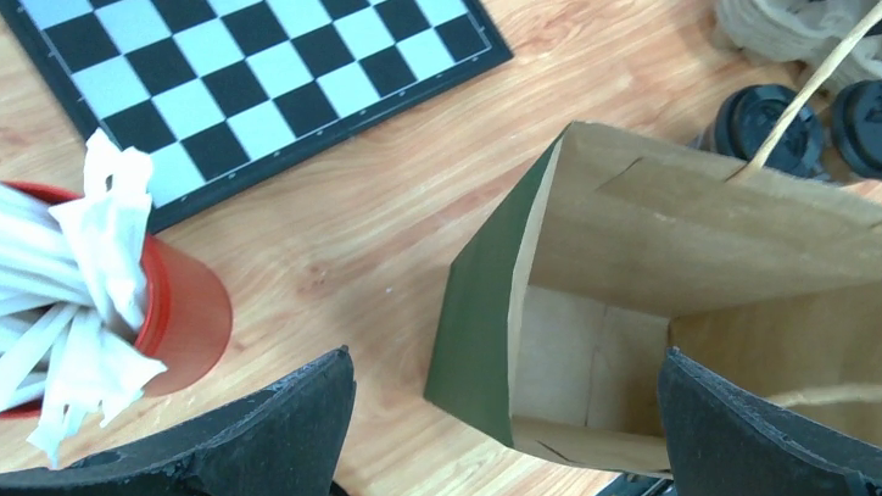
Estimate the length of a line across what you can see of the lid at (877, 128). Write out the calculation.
True span: about 8.3 cm
Endpoints: (877, 81), (877, 178)
Span in pixels = 178 - 81 = 97 px
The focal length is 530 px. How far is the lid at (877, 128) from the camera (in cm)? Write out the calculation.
Depth = focal length * true span / span in pixels = 530 * 8.3 / 97 = 45.4 cm
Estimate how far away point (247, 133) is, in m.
0.386
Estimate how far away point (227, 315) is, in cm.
37.7
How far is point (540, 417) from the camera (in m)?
0.440
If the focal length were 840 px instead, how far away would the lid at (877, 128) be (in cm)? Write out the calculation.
Depth = focal length * true span / span in pixels = 840 * 8.3 / 97 = 71.9 cm
